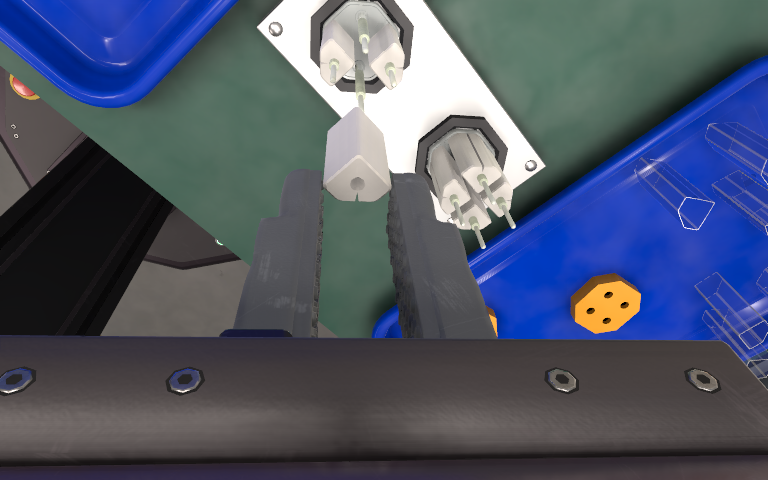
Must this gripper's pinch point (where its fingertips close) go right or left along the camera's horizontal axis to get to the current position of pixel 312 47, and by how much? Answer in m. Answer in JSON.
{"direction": "left", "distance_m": 0.026}

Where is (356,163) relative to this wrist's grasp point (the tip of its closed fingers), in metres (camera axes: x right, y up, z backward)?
(0.001, 0.009, 0.016)

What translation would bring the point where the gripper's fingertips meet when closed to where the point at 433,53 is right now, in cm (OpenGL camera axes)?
(3.4, 8.2, -10.6)

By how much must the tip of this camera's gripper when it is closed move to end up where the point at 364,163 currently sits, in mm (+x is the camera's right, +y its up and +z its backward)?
(3, 9, 15)

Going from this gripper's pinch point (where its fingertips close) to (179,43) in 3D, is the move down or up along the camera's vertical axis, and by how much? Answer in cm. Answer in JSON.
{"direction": "up", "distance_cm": 8.0}

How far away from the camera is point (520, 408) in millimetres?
69

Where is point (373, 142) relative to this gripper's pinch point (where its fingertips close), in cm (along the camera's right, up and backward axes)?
(0.5, 1.8, -0.5)

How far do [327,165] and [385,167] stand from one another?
17 mm

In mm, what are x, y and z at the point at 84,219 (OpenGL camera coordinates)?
(-393, 27, -701)

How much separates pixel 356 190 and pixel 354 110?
40 mm

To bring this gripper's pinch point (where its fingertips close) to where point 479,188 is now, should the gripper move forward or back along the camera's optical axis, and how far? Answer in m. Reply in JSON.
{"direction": "forward", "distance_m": 0.094}

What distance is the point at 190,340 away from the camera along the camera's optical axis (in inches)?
2.96

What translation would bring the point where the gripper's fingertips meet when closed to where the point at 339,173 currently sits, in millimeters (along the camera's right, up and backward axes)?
(-4, 6, 14)

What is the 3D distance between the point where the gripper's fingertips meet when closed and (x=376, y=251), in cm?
18.2

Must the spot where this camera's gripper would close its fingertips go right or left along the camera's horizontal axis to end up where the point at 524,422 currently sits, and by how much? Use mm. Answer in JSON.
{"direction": "right", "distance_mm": 26}

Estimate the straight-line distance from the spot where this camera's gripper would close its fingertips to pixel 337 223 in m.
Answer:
0.169

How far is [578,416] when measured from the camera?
0.225 feet

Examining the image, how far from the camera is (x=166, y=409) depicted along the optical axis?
0.213 ft

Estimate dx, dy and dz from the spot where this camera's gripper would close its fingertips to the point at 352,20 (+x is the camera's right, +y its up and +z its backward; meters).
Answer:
(-0.006, 0.092, -0.091)
